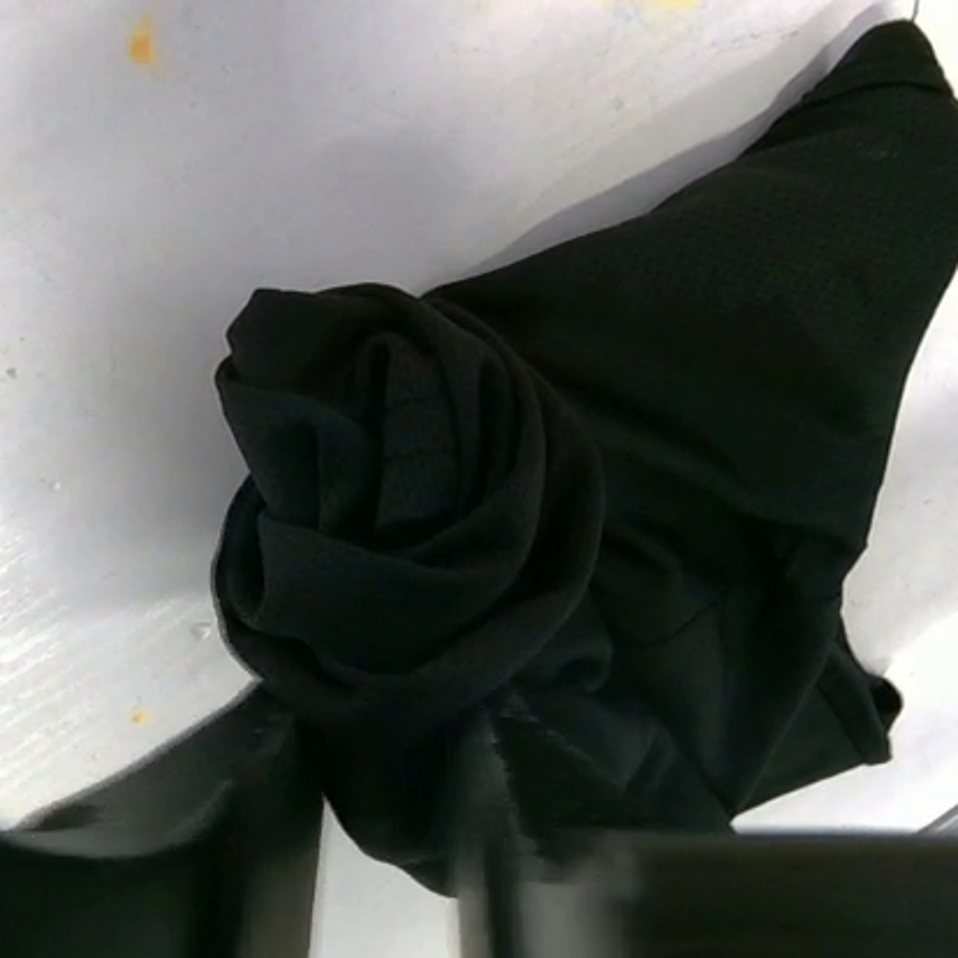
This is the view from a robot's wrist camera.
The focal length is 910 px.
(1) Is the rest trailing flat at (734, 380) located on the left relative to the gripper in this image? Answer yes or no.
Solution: no
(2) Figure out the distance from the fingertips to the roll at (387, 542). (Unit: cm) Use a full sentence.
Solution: From the fingertips, the distance to the roll at (387, 542) comes to 4.1 cm.
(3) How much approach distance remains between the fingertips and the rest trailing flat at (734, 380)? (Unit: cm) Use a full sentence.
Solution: Projected onto the approach axis, the distance from the fingertips to the rest trailing flat at (734, 380) comes to 3.8 cm.
